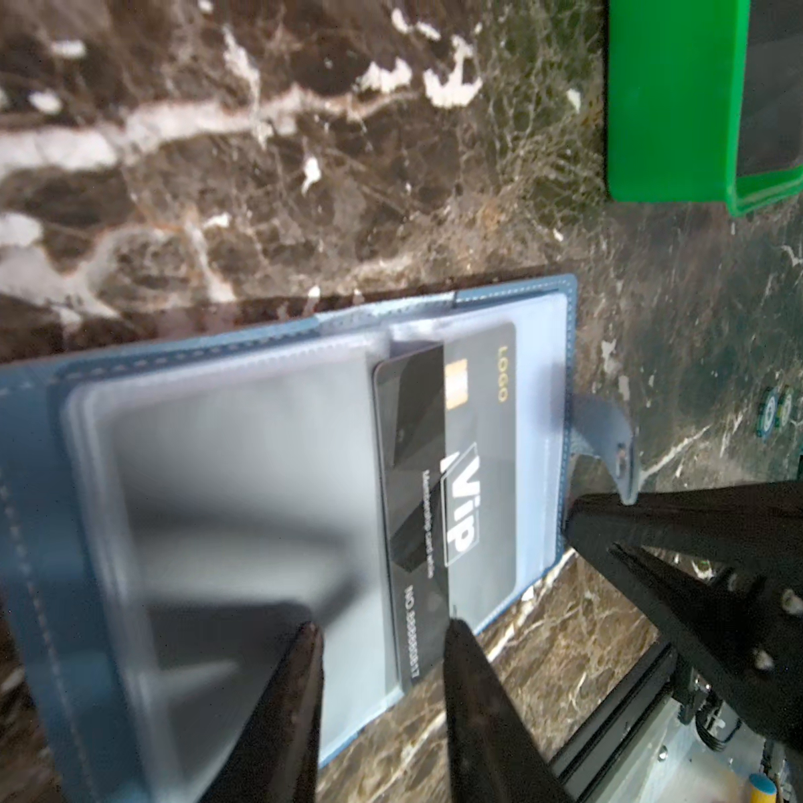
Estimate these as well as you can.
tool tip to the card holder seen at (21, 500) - 0.068m.
